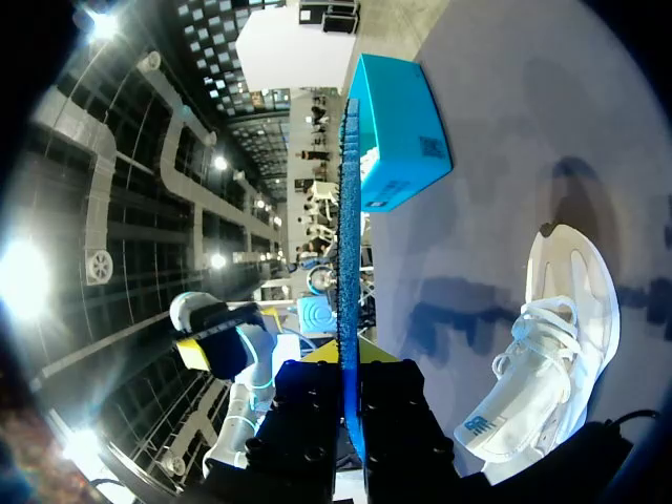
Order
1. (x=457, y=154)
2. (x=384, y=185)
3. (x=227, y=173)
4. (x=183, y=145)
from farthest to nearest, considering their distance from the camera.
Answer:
(x=227, y=173), (x=183, y=145), (x=384, y=185), (x=457, y=154)

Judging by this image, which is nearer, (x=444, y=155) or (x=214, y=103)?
(x=444, y=155)

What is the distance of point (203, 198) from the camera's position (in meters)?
5.664

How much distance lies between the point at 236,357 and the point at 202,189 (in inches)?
289.97

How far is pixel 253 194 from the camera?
7.338 metres

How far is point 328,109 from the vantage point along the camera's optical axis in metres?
5.722

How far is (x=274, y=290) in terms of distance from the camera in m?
6.998

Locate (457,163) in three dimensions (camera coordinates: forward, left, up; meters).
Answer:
(0.327, -0.185, 0.165)

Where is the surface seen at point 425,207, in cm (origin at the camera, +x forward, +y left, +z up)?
(46.2, -16.7, 11.3)

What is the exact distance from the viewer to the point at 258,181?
24.219 feet

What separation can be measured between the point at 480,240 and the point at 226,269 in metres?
7.777

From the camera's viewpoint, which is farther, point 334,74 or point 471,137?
point 334,74

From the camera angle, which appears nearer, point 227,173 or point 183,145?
point 183,145

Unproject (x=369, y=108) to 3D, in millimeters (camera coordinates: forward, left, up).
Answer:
(539, -54, 437)

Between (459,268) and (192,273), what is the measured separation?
7.009 meters

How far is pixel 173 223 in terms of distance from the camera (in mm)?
4636

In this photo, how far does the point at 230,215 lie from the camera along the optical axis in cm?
683.6

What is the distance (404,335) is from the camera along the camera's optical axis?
625 mm

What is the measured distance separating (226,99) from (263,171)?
3203 mm

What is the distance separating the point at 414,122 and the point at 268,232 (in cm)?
776.5

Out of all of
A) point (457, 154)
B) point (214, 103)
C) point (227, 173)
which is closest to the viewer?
point (457, 154)

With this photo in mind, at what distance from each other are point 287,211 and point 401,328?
708.2 cm

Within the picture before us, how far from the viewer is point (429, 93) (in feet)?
1.129
